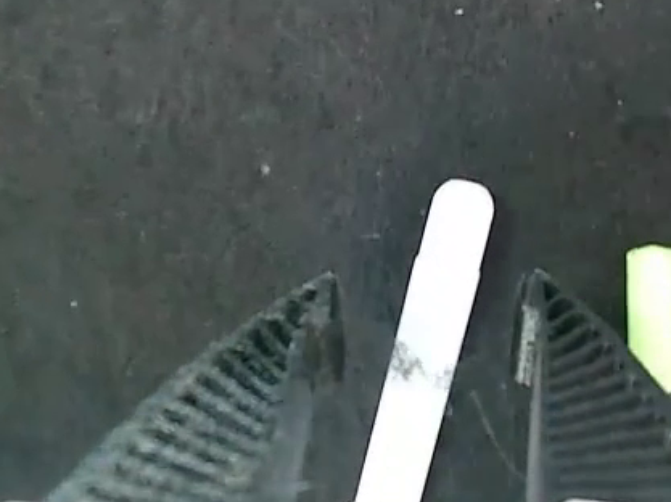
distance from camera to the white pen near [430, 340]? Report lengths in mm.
144 millimetres

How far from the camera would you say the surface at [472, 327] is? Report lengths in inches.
5.8 inches

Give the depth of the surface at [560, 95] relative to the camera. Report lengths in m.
0.136 metres

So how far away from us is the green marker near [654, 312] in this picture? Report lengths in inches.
5.3 inches

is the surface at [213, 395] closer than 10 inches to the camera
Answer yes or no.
yes

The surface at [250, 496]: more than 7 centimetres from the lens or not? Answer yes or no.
yes

